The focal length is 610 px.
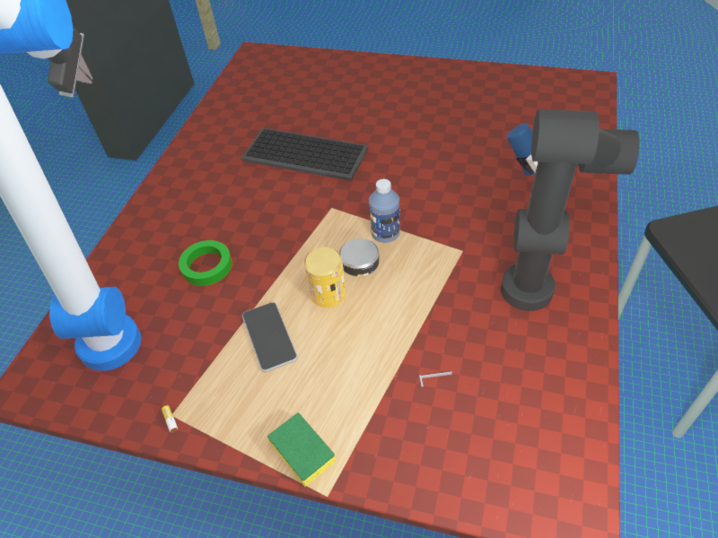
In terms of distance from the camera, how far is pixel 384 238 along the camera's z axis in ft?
4.376

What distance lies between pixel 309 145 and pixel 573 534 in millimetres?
1066

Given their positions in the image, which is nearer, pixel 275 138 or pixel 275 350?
pixel 275 350

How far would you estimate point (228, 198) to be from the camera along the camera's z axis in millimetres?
1477

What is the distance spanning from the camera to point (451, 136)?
1.576 meters

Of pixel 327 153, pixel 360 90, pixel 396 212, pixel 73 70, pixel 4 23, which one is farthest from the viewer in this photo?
pixel 360 90

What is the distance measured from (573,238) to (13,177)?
106.7 cm

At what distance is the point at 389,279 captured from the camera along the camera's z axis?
127.8 centimetres

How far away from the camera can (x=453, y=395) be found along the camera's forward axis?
1095 millimetres

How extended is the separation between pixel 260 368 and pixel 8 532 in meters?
1.066

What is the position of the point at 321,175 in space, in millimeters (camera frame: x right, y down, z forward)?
(-92, -233, 1505)

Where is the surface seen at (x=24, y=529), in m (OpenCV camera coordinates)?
(-0.914, 0.713, 1.660)

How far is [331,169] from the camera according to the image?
149.5cm

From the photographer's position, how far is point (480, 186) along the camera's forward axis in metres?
1.446

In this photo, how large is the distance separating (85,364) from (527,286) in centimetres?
86.8

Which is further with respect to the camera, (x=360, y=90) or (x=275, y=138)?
(x=360, y=90)

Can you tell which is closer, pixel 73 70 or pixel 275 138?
pixel 73 70

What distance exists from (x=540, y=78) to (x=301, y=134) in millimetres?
704

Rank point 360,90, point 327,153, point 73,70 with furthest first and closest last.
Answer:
1. point 360,90
2. point 327,153
3. point 73,70

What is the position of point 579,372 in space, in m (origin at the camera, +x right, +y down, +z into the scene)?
(0.402, 0.189, 1.109)

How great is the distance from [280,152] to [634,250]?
4.436ft

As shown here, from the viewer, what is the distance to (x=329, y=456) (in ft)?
3.290

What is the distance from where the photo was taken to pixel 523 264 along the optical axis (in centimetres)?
114.4
